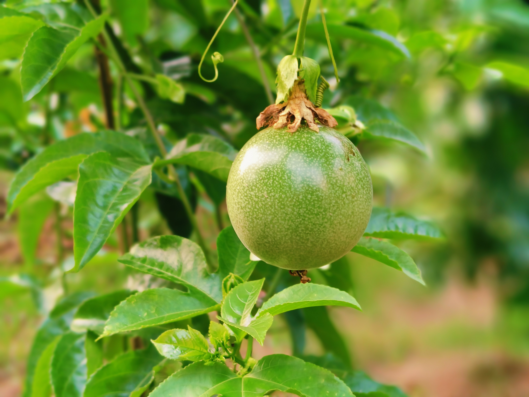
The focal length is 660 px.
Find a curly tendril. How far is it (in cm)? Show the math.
Position in the image: (320, 91)
Edge pixels: (317, 107), (324, 78)
Span in the image = √((324 - 317)² + (107 - 78)²) = 30 px
True span ≈ 1.4 cm
Depth = focal length · true span / span in the image = 660 · 1.4 / 30 = 30.8 cm
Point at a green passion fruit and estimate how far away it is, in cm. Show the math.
Position in the image: (299, 197)
Edge pixels: (226, 190), (371, 202)
Span in the image = √((371 - 226)² + (202 - 190)²) = 145 px
True span ≈ 6.0 cm
Depth = focal length · true span / span in the image = 660 · 6.0 / 145 = 27.3 cm
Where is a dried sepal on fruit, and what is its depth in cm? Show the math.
Position in the image: (295, 113)
Edge pixels: (259, 114), (333, 117)
Span in the image = √((333 - 259)² + (117 - 114)²) = 74 px
True span ≈ 3.3 cm
Depth = focal length · true span / span in the image = 660 · 3.3 / 74 = 29.4 cm
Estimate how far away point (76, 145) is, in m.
0.372
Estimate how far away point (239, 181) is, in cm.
27.7
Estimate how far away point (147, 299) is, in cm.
30.2
